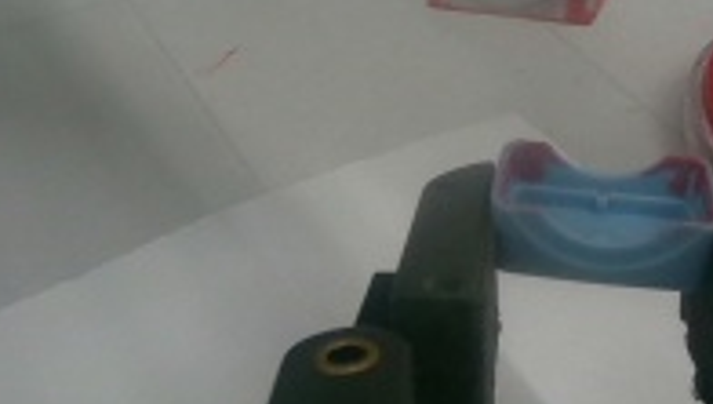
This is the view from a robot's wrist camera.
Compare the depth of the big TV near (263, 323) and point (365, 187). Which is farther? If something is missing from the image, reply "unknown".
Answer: unknown
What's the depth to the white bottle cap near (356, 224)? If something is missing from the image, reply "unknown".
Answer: unknown
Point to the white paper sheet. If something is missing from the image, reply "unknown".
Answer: (114, 351)
